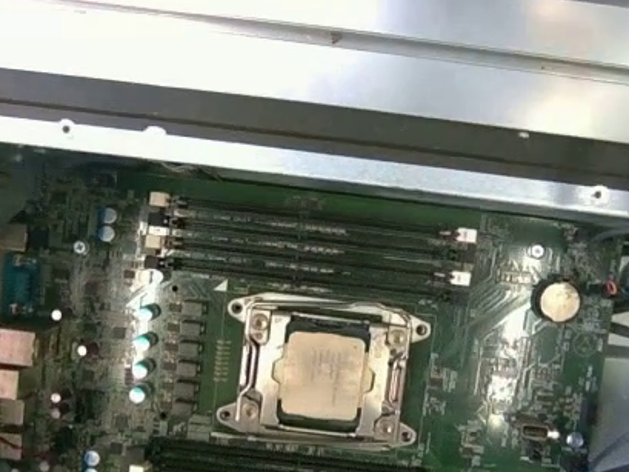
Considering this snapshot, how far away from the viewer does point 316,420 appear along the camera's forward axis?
307mm

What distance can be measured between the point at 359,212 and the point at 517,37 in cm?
15.7

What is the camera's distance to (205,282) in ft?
1.018

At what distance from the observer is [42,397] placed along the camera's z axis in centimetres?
30.8

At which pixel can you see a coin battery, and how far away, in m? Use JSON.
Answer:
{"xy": [559, 297], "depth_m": 0.305}

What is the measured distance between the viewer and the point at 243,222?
309mm

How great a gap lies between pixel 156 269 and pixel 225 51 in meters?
0.160

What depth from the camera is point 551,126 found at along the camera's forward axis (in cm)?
16.1

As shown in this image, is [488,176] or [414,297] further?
[414,297]

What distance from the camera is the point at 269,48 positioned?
0.523ft

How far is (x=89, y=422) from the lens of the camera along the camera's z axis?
31.0 centimetres

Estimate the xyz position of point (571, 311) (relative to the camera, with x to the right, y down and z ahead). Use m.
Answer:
(0.129, 0.038, 0.305)

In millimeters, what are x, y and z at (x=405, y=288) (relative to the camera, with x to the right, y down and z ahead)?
(46, 27, 309)

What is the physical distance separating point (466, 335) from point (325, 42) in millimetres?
195

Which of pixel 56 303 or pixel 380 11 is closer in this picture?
pixel 380 11

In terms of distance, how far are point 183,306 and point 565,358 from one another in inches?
7.80

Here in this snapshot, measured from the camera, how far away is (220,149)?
160 millimetres
